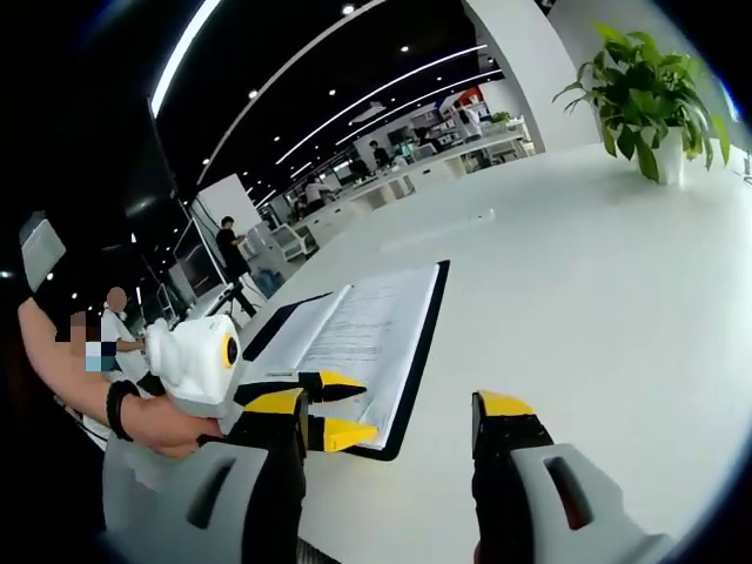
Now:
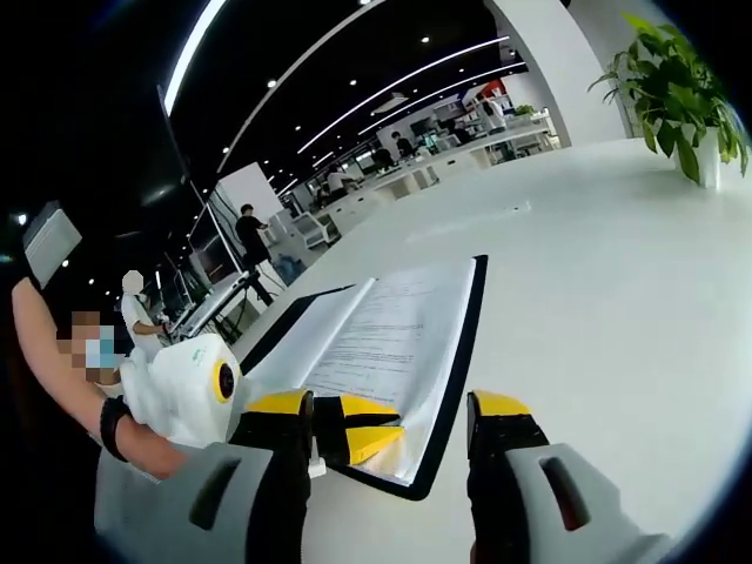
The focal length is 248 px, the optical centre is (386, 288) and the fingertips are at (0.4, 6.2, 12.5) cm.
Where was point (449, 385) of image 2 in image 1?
[411, 371]
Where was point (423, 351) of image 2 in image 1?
[391, 345]
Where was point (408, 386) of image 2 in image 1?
[378, 372]
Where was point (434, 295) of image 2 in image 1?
[401, 297]
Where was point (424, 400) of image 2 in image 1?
[391, 382]
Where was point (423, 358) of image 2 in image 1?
[390, 350]
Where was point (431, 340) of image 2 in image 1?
[398, 335]
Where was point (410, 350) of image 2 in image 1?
[380, 343]
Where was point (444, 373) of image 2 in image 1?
[407, 361]
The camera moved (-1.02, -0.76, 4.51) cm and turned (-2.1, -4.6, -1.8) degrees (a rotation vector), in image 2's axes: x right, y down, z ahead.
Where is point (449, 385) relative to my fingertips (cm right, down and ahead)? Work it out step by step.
In image 1: (411, 371)
Lens distortion: too large to triangulate
Depth by eye ~ 19.7 cm
Right of the camera ~ 5.4 cm
Down from the camera ~ 8.4 cm
From the fingertips = (right, down, depth) - fingertips = (5.4, 8.4, 19.7) - (0.4, 6.2, 12.5) = (5.0, 2.2, 7.2) cm
Would closing now pinch that exact spot? no
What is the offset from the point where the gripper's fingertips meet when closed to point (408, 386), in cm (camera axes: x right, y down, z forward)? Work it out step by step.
In image 1: (378, 372)
Lens distortion: too large to triangulate
Depth by eye ~ 21.0 cm
Right of the camera ~ 2.0 cm
Down from the camera ~ 8.8 cm
From the fingertips = (right, down, depth) - fingertips = (2.0, 8.8, 21.0) - (0.4, 6.2, 12.5) = (1.6, 2.6, 8.5) cm
Would closing now pinch that exact spot? no
